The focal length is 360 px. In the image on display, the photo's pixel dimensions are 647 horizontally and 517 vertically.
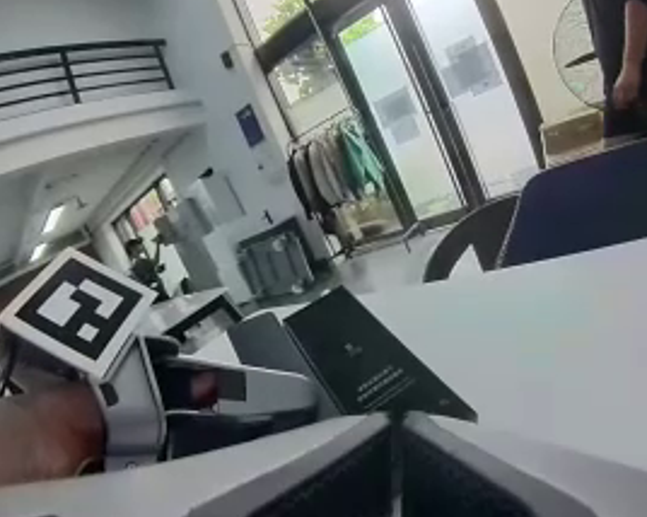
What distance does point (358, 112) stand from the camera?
138.07 inches

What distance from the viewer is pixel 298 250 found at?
398.4cm

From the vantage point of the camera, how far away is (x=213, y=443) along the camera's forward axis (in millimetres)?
214

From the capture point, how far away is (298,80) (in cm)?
383.7

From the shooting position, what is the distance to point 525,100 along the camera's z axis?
8.598 ft

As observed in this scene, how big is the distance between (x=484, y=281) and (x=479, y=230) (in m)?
0.68

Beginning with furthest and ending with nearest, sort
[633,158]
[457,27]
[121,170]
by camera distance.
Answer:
[121,170]
[457,27]
[633,158]

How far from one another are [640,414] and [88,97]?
200.04 inches

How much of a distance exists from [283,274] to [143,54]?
342.7 cm

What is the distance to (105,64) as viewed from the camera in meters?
3.99

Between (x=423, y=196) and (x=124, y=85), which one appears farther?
(x=124, y=85)

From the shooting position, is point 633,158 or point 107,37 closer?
point 633,158

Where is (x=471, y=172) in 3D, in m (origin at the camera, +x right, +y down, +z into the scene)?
(1.374, -0.809, 3.165)

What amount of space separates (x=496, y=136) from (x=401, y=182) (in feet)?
3.54

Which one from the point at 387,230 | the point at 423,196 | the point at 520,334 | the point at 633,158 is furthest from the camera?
the point at 387,230

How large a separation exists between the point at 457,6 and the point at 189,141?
12.432ft

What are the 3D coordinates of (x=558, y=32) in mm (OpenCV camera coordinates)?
(1312, -1322, 1604)

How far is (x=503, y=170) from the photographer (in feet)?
9.88

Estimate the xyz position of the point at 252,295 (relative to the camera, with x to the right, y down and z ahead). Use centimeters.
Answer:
(-90.2, 47.1, 467.6)

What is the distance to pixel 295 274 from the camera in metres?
4.01

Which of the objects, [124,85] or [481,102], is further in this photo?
[124,85]

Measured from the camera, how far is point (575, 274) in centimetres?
34.2

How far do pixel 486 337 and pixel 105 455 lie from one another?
12.58 inches
